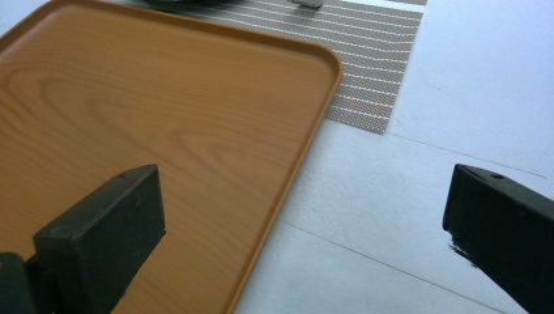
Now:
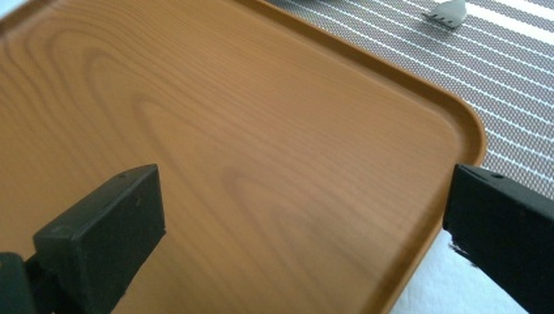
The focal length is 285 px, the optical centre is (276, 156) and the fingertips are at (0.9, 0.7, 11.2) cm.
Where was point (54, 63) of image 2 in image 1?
[12, 95]
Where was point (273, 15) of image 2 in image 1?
[189, 24]
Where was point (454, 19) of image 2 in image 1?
[316, 2]
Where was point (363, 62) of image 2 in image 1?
[260, 40]
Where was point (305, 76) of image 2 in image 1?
[220, 59]
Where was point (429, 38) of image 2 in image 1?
[302, 18]
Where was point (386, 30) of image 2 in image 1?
[272, 19]
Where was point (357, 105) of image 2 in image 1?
[260, 68]
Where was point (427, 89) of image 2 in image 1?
[302, 46]
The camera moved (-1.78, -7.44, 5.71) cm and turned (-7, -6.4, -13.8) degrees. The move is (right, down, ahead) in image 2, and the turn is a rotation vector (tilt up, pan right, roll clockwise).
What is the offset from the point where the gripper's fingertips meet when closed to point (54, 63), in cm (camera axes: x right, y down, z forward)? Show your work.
Match in image 1: (12, 95)
Lens distortion: small
Without the rotation = (12, 95) rotated by (7, 6.4, 13.8) degrees = (80, 9)
Shift in y = 9 - 63 = -54 px
Pixels from centre = 9 - 156 = -147 px
Depth = (focal length · move down - pixels from centre · move ahead) / shift = (285 · (-7.44) - (-147) · 5.71) / (-54) = (-2120.4 - (-839.37)) / (-54) = -1281.03 / (-54) = 23.7 cm
Right of the camera ≈ -18.7 cm
Down from the camera ≈ -7.8 cm
From the fingertips = (right, down, depth) - fingertips = (-18.7, -7.8, 23.7) - (0.9, 0.7, 11.2) = (-19.6, -8.5, 12.5) cm
Between the fingers? no
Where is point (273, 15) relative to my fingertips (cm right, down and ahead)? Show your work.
Match in image 1: (189, 24)
Lens distortion: small
Without the rotation = (189, 24) rotated by (7, 6.4, 13.8) degrees = (257, -32)
Shift in y = -32 - 15 = -47 px
Pixels from centre = -32 - 156 = -188 px
Depth = (focal length · move down - pixels from centre · move ahead) / shift = (285 · (-7.44) - (-188) · 5.71) / (-47) = (-2120.4 - (-1073.48)) / (-47) = -1046.92 / (-47) = 22.3 cm
Right of the camera = (x - centre x) · depth / focal length = (273 - 276) · 22.3 / 285 = -0.2 cm
Down from the camera = (y - centre y) · depth / focal length = (15 - 156) · 22.3 / 285 = -11.0 cm
From the fingertips = (right, down, depth) - fingertips = (-0.2, -11.0, 22.3) - (0.9, 0.7, 11.2) = (-1.1, -11.7, 11.1) cm
Between the fingers? no
